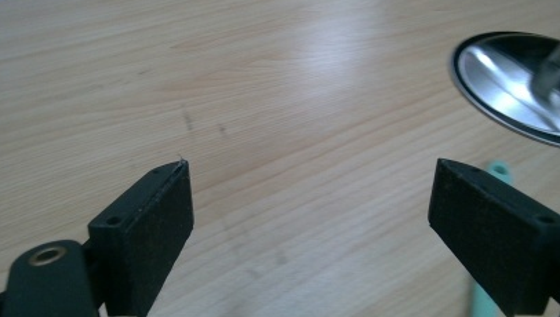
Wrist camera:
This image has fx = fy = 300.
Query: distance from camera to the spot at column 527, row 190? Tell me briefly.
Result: Roughly 18.4 centimetres.
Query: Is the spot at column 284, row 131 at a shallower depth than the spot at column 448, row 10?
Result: Yes.
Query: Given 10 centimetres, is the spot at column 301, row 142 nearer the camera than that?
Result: No.
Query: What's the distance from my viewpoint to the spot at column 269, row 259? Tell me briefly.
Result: 15.9 centimetres.
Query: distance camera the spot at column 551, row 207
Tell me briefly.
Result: Around 17.7 centimetres.
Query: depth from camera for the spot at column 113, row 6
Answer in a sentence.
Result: It's 32.5 centimetres away.
